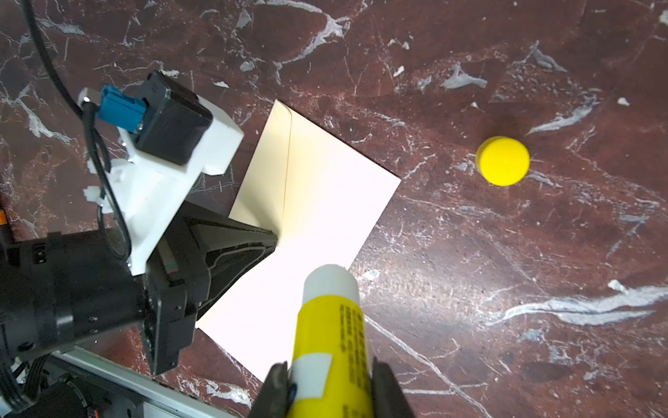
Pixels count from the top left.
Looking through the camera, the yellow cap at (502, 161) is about 17.6 cm away.
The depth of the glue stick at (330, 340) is 9.7 cm.
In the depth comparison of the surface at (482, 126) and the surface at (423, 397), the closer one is the surface at (482, 126).
